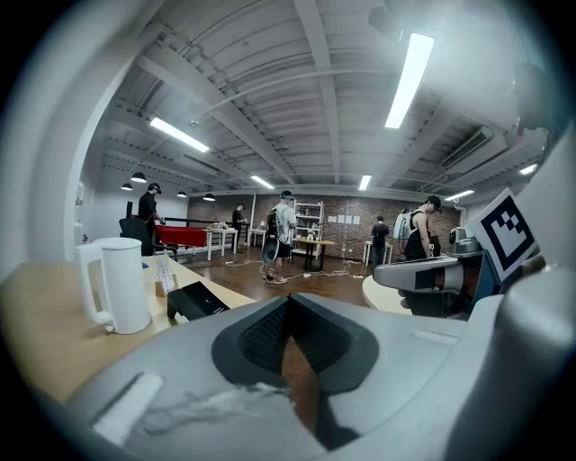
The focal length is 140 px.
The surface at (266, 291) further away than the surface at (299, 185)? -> Nope
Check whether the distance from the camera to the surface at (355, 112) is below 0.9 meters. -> Nope
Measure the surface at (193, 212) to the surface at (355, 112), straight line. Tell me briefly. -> Just about 6.80 meters.
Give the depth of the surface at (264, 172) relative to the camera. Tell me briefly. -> 4.86 meters, roughly.
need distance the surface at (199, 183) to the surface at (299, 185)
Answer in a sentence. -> It comes to 4.21 meters.
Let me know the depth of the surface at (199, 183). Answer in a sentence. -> The depth is 4.98 meters.
